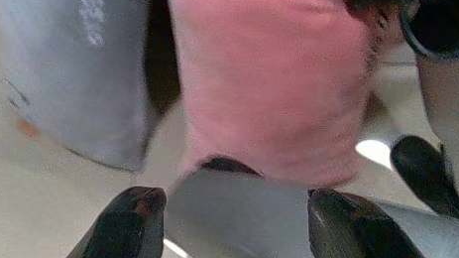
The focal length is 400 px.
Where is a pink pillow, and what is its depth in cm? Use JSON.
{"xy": [274, 49], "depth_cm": 39.1}
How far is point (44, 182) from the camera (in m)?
0.626
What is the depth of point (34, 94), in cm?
56.5
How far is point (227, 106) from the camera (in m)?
0.465
